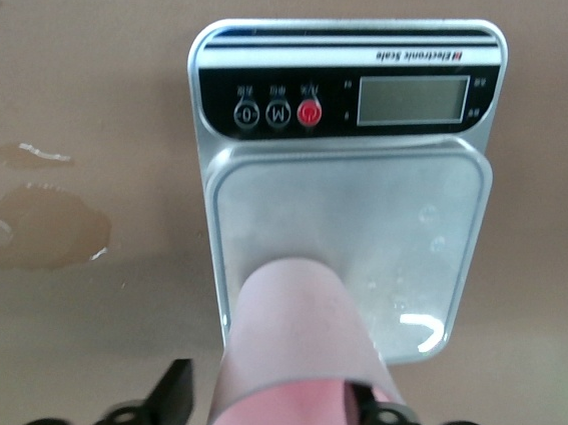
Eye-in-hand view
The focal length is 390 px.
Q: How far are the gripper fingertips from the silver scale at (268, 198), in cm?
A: 8 cm.
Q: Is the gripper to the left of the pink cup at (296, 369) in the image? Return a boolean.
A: True
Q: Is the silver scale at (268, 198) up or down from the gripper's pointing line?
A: Up.
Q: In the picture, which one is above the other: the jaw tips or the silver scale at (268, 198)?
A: The silver scale at (268, 198).
